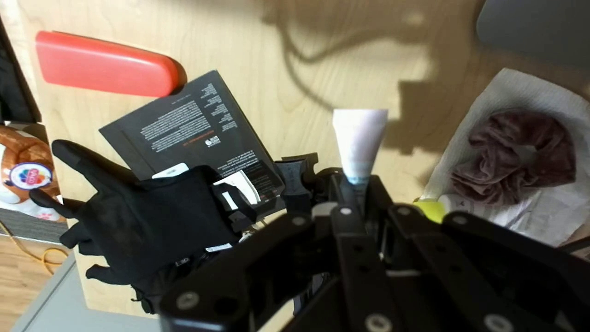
Q: If you counted objects on each side of the photo's vertical midline, which side's count, left or right, would include the mauve scrunchie?
(A) left (B) right
A: (B)
Q: If this image were mirrored top-to-bottom, would the black glove then be to the left or right of the mauve scrunchie?
(A) left (B) right
A: (A)
Q: Would lifting the red case at pixel (105, 65) straight up in the picture leave it on the left side of the image?
(A) yes (B) no
A: (A)
Q: Want the black glove farther from the image centre? Push it from which side, right or left?
(A) left (B) right
A: (B)
